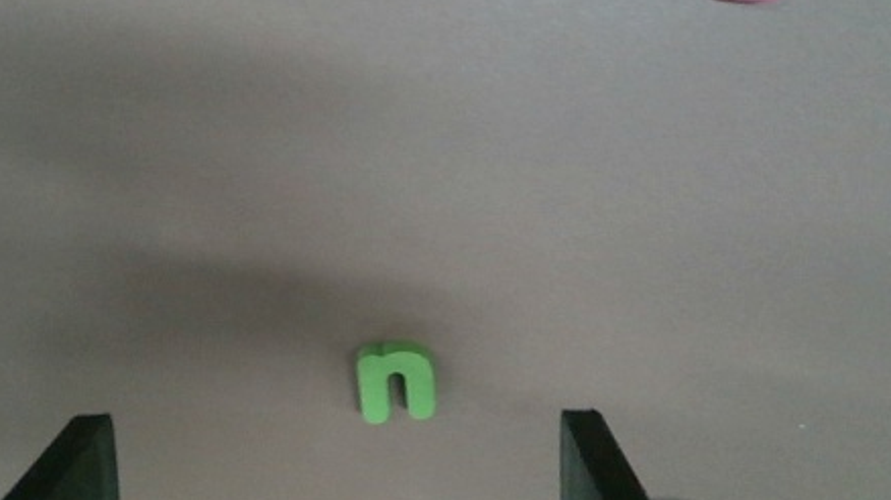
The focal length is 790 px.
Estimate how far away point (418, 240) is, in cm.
24.3
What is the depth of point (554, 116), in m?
0.24
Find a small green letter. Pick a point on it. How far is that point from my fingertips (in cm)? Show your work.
Where the fingertips would meet: pixel (338, 427), depth ~ 16.4 cm
Small green letter: pixel (407, 360), depth ~ 24.3 cm
Forward = object depth - fingertip depth = 24.3 - 16.4 = 7.9 cm
Right of the fingertips ~ 1.6 cm
Down from the fingertips ~ 0.8 cm
Distance = sqrt(forward**2 + right**2 + down**2) = sqrt(7.9**2 + 1.6**2 + 0.8**2) = 8.1 cm
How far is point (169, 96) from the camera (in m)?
0.23
